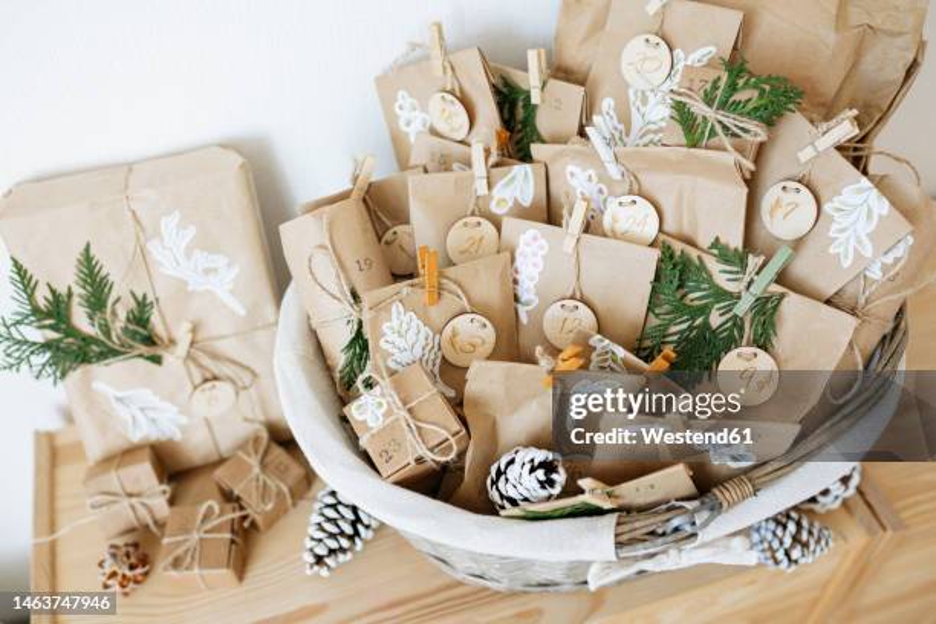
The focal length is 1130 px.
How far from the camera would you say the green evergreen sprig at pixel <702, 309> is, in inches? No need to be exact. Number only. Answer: 34
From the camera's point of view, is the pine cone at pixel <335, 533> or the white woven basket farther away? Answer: pine cone
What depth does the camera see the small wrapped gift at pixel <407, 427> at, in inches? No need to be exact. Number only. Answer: 33
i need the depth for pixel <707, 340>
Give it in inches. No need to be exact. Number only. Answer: 34
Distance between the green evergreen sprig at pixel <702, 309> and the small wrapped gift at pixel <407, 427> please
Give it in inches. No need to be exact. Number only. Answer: 10
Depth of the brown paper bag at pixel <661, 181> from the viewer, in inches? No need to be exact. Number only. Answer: 34
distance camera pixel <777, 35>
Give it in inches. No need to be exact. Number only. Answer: 35
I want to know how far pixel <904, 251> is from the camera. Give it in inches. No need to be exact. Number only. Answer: 33
